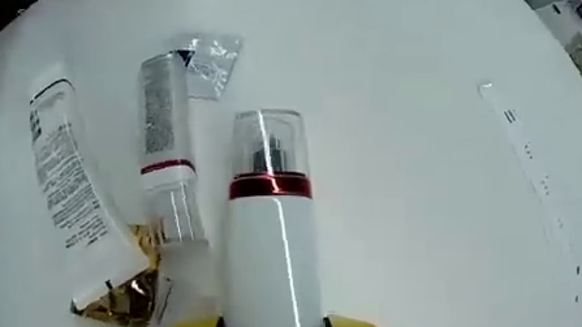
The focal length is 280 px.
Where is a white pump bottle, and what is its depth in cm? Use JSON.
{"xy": [272, 315], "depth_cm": 9.0}
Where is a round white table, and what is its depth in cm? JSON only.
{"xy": [422, 107], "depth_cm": 18.2}
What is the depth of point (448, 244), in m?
0.154
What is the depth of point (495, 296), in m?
0.145
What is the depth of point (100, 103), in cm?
16.8
